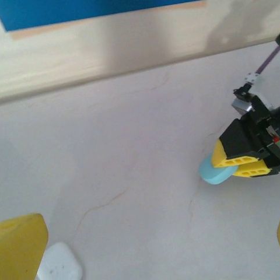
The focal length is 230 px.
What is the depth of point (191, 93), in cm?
50.4
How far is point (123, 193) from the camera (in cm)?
36.0
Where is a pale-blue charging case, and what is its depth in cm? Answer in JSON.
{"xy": [212, 173], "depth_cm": 33.7}
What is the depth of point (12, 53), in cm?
44.5
